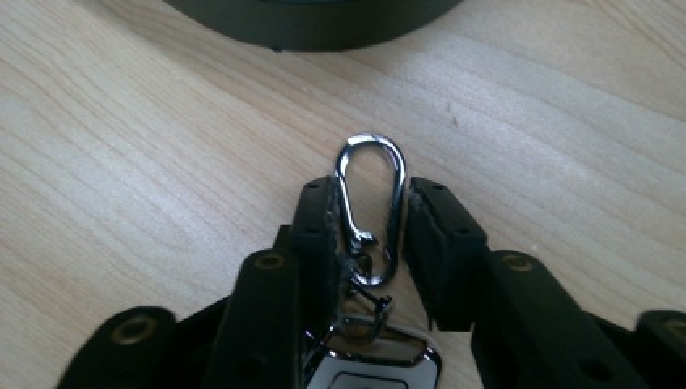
Input: What's the distance to the shiny key fob near column 364, row 367 from the camera position?
(A) 8.8 cm
(B) 3.8 cm
(C) 5.8 cm
(D) 13.5 cm
Output: A
Input: What's the distance to the silver clip near column 372, row 201 from the camera position?
(A) 10.7 cm
(B) 2.6 cm
(C) 5.3 cm
Output: A
Input: What's the distance to point column 562, row 172 from the camera position?
(A) 18.4 cm
(B) 30.7 cm
(C) 11.0 cm
Output: C
